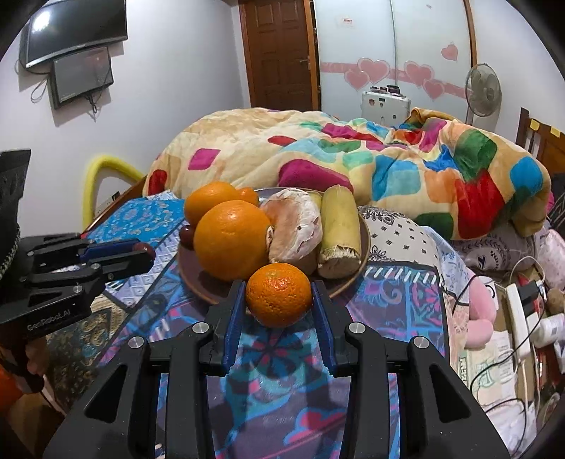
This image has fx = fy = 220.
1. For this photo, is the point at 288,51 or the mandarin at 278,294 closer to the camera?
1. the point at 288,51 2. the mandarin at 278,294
2. the mandarin at 278,294
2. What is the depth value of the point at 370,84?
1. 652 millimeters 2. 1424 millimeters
2. 1424 millimeters
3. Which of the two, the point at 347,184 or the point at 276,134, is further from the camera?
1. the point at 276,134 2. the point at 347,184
1. the point at 276,134
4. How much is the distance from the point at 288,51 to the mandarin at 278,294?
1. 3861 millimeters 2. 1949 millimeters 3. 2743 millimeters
3. 2743 millimeters
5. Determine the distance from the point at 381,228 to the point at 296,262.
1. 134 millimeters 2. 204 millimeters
1. 134 millimeters
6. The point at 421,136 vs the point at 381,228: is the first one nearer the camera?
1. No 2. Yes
1. No
